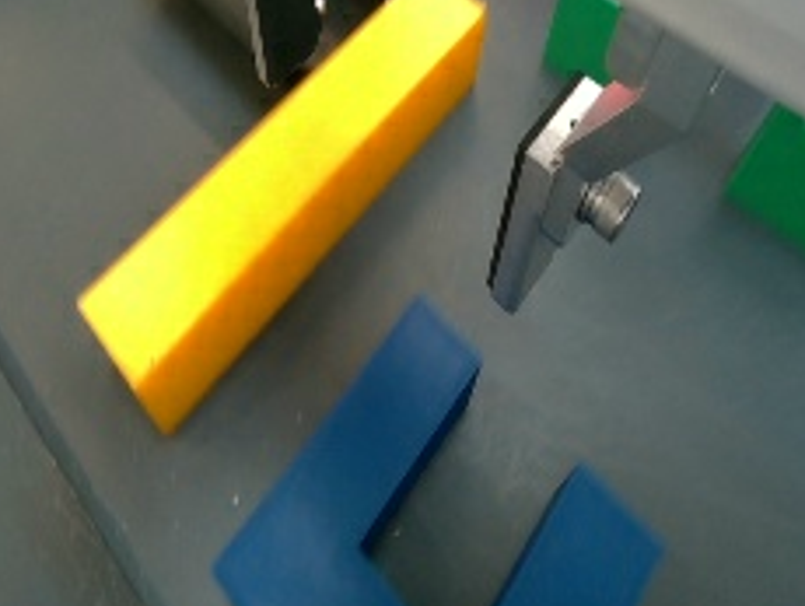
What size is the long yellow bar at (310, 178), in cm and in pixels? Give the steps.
Real size ~ 19.5 cm
Edges: (119, 370), (480, 9)
Size in pixels = sqrt((480 - 119)**2 + (370 - 9)**2) = 511 px
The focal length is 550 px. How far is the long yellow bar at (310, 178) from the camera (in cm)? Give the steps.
Depth = focal length * real size / size in pixels = 550 * 19.5 / 511 = 21.0 cm
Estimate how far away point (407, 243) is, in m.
0.250
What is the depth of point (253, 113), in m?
0.284
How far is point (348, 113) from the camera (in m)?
0.232
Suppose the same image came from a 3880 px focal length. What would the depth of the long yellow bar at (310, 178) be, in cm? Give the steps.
Depth = focal length * real size / size in pixels = 3880 * 19.5 / 511 = 148.1 cm
